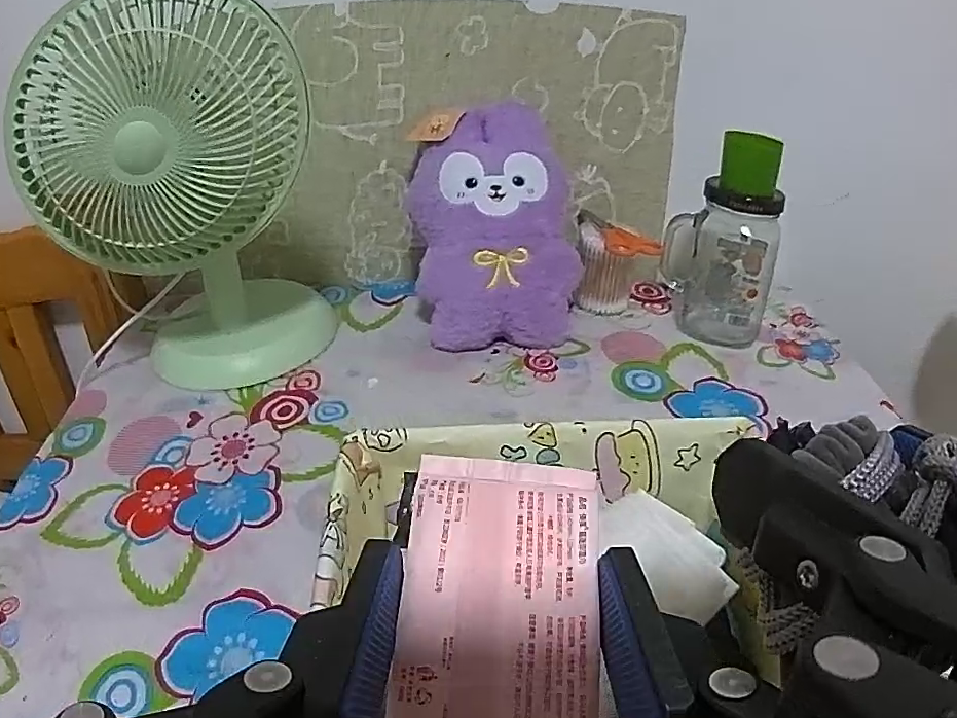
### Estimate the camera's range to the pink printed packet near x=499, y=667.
10.7 cm

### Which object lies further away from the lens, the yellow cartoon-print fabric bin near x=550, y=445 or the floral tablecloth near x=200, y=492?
the floral tablecloth

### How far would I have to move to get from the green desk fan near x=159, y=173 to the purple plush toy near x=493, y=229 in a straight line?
26.1 cm

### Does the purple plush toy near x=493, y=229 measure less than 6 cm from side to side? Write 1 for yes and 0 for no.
0

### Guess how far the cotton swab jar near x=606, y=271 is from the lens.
56.2 cm

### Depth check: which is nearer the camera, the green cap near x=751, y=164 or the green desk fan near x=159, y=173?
the green desk fan

